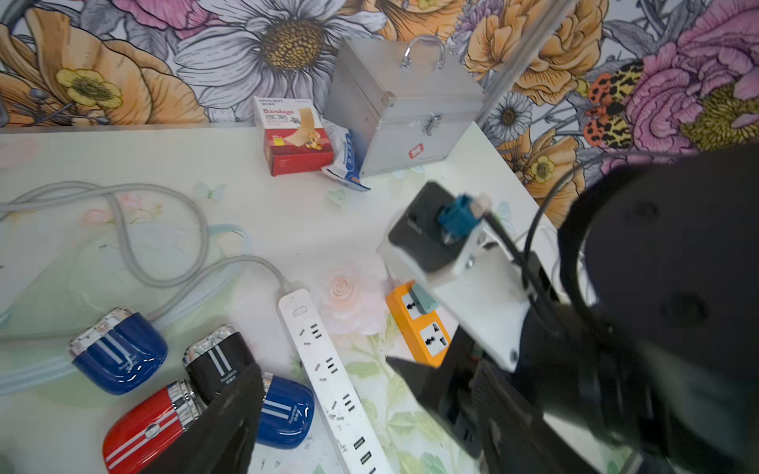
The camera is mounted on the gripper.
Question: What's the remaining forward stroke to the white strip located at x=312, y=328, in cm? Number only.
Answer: 17.8

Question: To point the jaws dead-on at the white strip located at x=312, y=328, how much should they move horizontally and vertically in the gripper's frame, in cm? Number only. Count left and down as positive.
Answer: 7.3, 16.0

